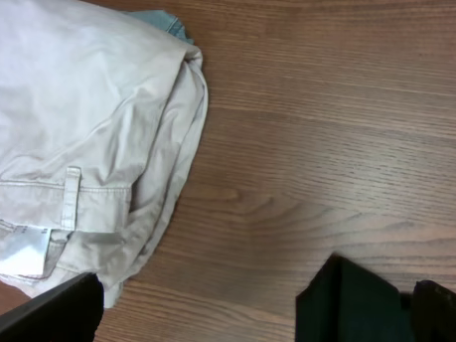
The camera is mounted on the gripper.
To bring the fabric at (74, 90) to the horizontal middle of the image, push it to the right.
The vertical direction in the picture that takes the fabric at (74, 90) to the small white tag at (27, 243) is down.
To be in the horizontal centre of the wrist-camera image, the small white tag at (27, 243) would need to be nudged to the right.
